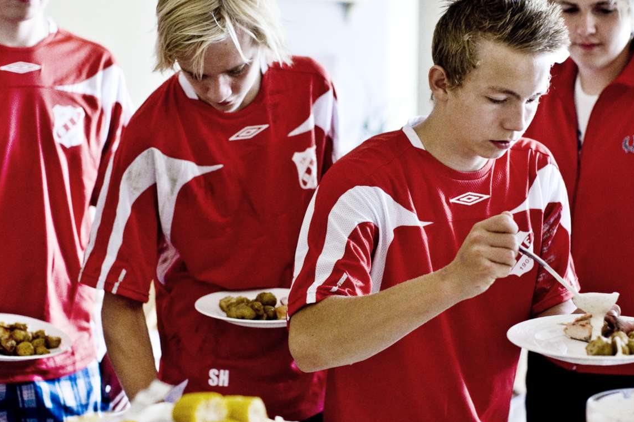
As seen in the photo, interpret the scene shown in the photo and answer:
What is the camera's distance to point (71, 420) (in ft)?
4.05

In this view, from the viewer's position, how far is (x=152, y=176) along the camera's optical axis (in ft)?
6.52

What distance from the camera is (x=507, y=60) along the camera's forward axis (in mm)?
1662

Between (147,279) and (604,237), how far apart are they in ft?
3.34

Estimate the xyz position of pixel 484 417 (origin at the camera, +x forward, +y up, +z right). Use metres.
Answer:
(1.73, -0.38, 0.31)

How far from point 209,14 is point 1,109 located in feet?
2.37

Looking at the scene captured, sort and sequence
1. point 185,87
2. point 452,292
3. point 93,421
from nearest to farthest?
1. point 93,421
2. point 452,292
3. point 185,87

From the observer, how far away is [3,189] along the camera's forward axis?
7.48 ft

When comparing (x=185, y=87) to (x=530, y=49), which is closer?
(x=530, y=49)

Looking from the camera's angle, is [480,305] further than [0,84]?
No

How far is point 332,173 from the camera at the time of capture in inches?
67.7

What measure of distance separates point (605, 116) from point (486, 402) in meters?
0.79

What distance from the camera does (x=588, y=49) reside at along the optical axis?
6.97ft

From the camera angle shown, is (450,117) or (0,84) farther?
(0,84)

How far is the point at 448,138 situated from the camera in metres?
1.75

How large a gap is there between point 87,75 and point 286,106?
0.62m

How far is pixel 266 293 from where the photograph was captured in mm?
1954

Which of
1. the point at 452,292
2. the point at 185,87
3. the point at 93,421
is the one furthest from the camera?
the point at 185,87

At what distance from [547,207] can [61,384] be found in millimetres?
1300

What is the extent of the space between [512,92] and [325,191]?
38 cm

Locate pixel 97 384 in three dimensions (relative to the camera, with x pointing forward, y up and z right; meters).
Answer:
(2.50, -0.46, -0.58)

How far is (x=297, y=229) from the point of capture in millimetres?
2039

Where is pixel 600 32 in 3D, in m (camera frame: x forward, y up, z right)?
(2.10, 0.40, 0.63)
